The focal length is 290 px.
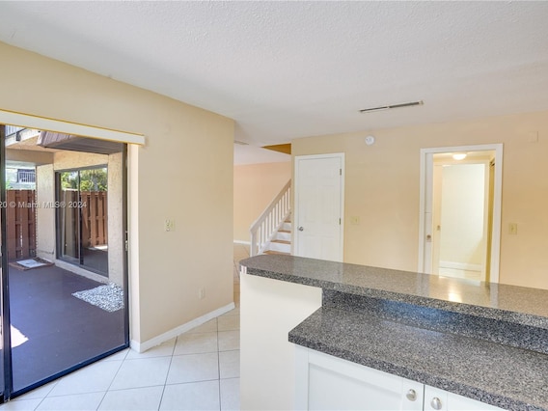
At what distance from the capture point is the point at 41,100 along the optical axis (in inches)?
76.8

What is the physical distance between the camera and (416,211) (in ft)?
12.1

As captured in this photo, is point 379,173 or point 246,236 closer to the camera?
point 379,173

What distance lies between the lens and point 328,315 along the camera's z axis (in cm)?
130

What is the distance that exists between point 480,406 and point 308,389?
59cm

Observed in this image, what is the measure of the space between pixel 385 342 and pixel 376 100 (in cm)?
239

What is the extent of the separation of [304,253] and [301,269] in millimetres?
3040

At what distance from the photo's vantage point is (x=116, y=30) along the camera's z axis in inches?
64.4

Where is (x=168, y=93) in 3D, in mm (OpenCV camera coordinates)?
(-974, -1036, 2636)

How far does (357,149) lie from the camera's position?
4.07 metres

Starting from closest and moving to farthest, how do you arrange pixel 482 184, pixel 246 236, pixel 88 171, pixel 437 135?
pixel 88 171 → pixel 437 135 → pixel 482 184 → pixel 246 236

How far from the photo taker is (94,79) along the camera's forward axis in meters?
2.22

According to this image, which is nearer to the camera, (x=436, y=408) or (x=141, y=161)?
(x=436, y=408)

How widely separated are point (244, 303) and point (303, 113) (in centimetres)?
230

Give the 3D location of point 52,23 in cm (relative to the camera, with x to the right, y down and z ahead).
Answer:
(-123, -101, 159)

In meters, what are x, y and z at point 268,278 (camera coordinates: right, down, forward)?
(-0.03, 0.39, 1.52)

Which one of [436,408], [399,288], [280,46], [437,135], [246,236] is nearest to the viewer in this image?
[436,408]

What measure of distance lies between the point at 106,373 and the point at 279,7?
2.84 metres

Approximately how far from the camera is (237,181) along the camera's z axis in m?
8.29

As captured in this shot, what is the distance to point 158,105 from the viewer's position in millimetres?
2680

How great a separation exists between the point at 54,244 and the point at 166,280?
97cm

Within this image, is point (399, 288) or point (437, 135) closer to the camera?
point (399, 288)

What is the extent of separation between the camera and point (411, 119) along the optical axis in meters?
3.40
